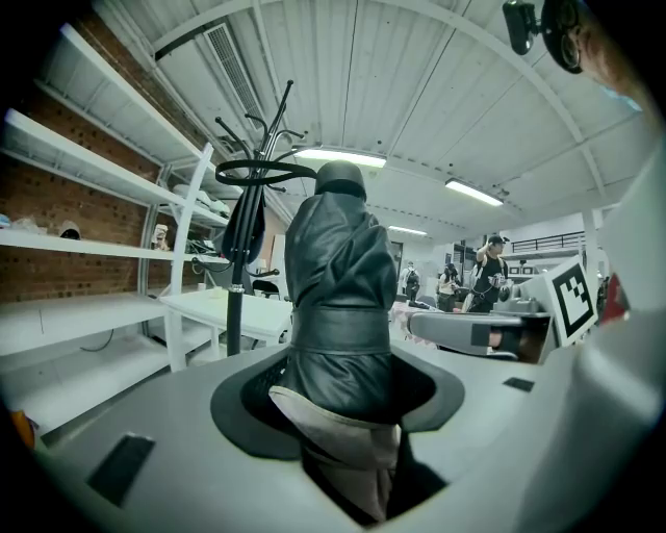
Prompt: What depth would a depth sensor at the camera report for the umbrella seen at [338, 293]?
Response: It's roughly 8.0 cm from the lens.

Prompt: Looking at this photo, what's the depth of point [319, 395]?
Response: Estimated at 6.5 cm.

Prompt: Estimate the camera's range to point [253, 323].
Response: I'd say 70.7 cm.

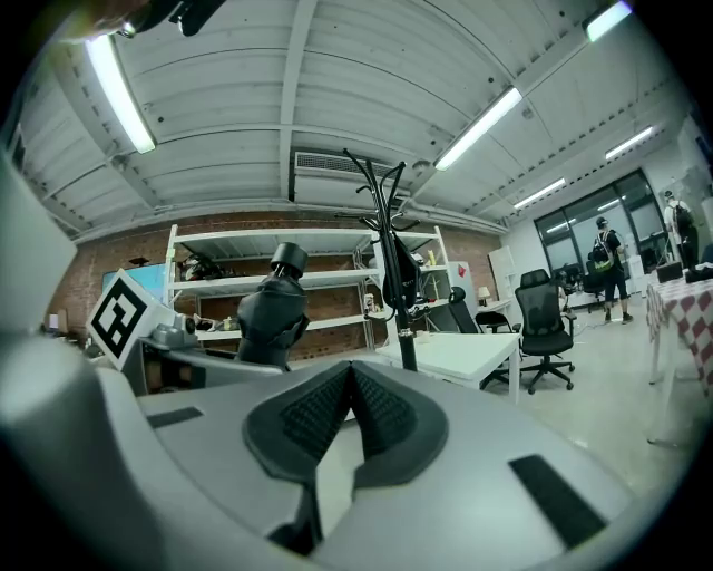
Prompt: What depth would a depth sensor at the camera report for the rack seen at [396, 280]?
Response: It's roughly 57.1 cm from the lens.

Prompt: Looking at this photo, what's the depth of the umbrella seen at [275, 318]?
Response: Estimated at 14.8 cm.

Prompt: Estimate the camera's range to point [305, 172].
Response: I'd say 162.5 cm.

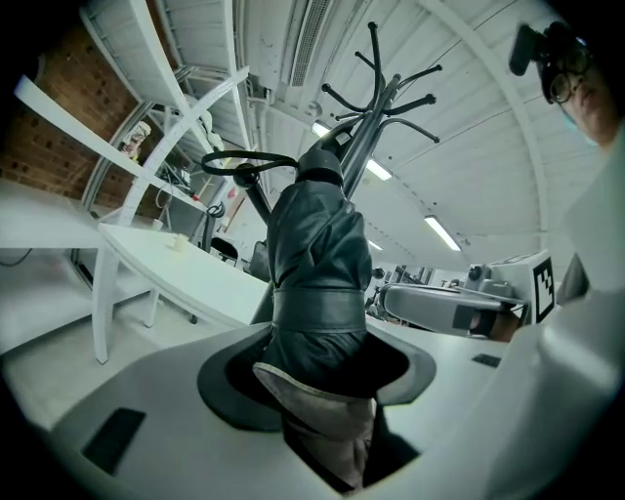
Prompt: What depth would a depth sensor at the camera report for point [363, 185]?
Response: It's roughly 267.9 cm from the lens.

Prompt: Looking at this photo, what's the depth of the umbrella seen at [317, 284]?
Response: Estimated at 7.8 cm.

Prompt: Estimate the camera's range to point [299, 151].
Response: I'd say 262.6 cm.

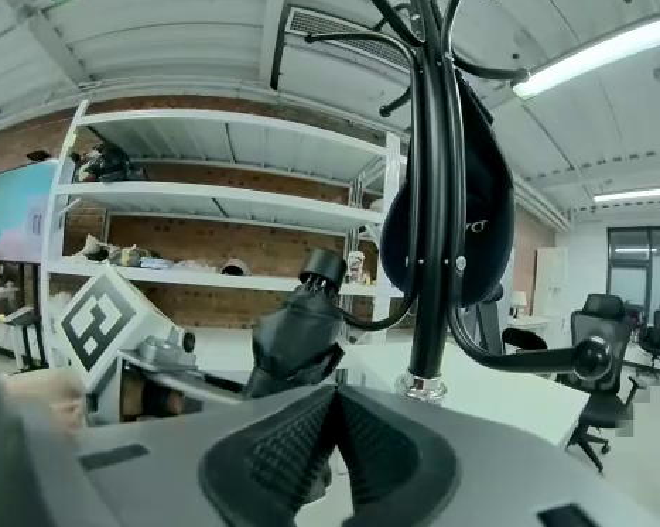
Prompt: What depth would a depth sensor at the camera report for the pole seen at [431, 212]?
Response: It's roughly 18.4 cm from the lens.

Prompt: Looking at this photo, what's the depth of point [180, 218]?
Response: Estimated at 143.7 cm.

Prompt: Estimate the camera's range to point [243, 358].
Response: I'd say 103.9 cm.

